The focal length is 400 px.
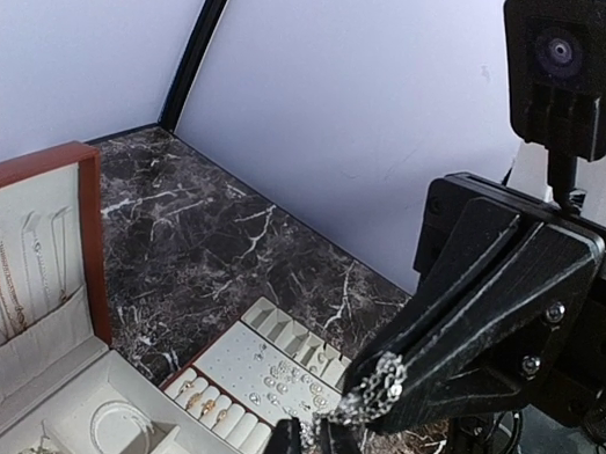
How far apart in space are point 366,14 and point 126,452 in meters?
0.70

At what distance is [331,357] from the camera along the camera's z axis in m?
0.46

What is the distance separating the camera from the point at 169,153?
27.43 inches

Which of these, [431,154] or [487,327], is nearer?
[487,327]

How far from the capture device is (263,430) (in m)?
0.34

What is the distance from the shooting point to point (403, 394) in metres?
0.08

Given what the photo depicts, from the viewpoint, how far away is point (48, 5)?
385mm

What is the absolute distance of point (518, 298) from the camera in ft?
0.30

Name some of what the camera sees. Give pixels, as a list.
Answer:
- short silvery chain (371, 389)

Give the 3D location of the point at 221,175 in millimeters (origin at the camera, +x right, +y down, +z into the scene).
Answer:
(-149, -94, 716)

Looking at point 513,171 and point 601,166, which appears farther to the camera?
point 513,171

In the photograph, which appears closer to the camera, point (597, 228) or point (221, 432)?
point (597, 228)

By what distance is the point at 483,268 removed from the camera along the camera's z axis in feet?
0.35

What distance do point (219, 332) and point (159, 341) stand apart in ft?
0.24

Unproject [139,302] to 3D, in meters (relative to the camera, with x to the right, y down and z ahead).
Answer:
(-0.185, 0.086, 0.419)

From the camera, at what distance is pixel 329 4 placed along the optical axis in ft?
2.06

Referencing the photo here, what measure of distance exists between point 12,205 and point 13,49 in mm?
349

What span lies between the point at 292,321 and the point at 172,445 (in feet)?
0.72
